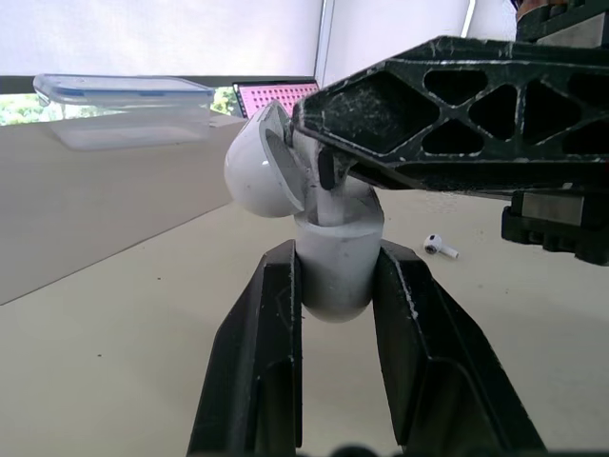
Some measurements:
Compute the norm of the vector from the open white earbud case located at column 333, row 285 to point column 99, row 260. Give it in inches. Answer in JSON. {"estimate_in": 8.4}
Tell me which of point column 313, row 82 and the open white earbud case located at column 333, row 285 is more distant from the lens. Answer in JSON. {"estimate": "point column 313, row 82"}
Hey, which is nearer the camera, point column 237, row 114 or point column 219, row 371? Answer in JSON. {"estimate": "point column 219, row 371"}
what depth is point column 0, row 258 at
Give it in inches. Answer in JSON. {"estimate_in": 9.0}
Which one is less deep in the scene, point column 99, row 260 or point column 227, row 103? Answer in JSON. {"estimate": "point column 99, row 260"}
Point column 315, row 72 is how far from the camera? Give it in inches. Answer in JSON. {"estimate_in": 50.8}
